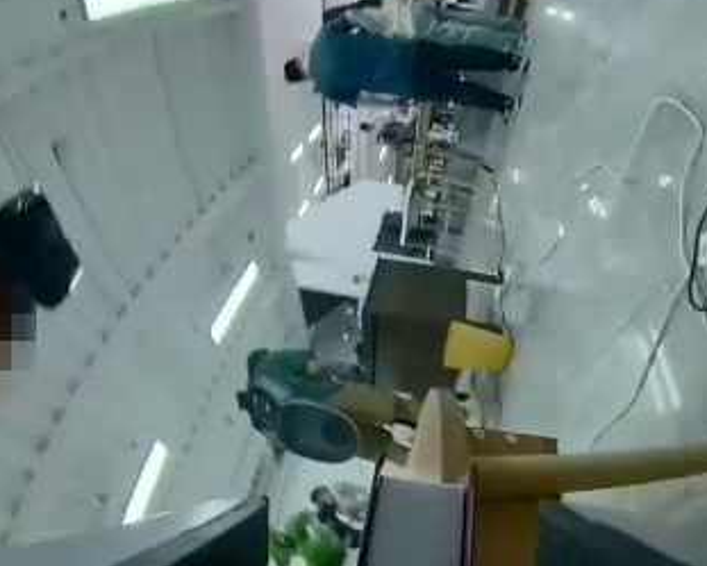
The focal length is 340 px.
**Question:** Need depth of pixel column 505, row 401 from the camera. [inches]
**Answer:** That's 53.0in.

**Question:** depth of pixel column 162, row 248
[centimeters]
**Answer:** Looks like 305.1cm.

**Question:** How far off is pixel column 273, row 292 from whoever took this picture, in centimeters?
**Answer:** Roughly 546.1cm from the viewpoint.

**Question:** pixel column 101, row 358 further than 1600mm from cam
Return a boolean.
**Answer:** True

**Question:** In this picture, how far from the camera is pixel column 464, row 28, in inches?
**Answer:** Its depth is about 85.4in.

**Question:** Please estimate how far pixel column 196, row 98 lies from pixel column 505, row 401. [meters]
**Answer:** Close to 3.569m.

